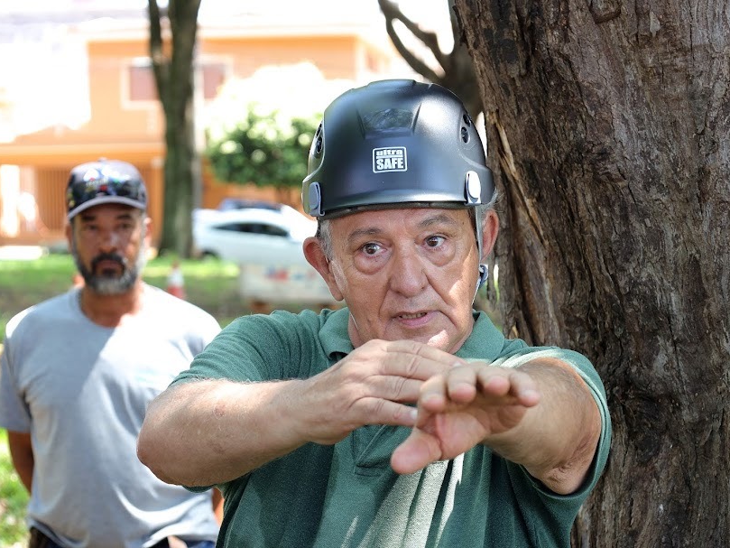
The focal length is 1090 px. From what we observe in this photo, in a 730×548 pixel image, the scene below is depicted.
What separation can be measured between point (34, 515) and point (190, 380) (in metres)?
2.56

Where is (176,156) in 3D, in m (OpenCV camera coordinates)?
(-4.39, -2.73, 25.46)

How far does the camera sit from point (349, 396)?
191 cm

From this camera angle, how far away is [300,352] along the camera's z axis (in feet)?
8.40

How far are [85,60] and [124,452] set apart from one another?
3885cm

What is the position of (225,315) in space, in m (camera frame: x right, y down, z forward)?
(-2.06, 0.61, 16.10)

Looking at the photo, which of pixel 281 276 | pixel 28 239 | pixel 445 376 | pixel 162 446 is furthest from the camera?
pixel 28 239

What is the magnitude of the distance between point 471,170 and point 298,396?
796mm

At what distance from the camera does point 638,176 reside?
264cm

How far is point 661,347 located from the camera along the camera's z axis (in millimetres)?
2711

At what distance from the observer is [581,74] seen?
2621 mm

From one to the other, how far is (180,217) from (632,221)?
77.8ft

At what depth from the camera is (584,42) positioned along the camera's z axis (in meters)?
2.60

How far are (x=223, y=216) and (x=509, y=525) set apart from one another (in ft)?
86.8

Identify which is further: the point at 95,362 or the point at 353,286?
the point at 95,362

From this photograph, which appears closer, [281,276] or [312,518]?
[312,518]

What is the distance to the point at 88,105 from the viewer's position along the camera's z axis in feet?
137

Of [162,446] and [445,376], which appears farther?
[162,446]

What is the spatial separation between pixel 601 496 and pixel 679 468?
0.91ft

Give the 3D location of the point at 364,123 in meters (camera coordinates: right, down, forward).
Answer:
(0.00, -0.34, 2.48)

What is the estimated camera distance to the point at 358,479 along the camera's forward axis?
2279mm

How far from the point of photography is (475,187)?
8.23 feet

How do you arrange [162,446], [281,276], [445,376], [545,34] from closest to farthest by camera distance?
[445,376], [162,446], [545,34], [281,276]
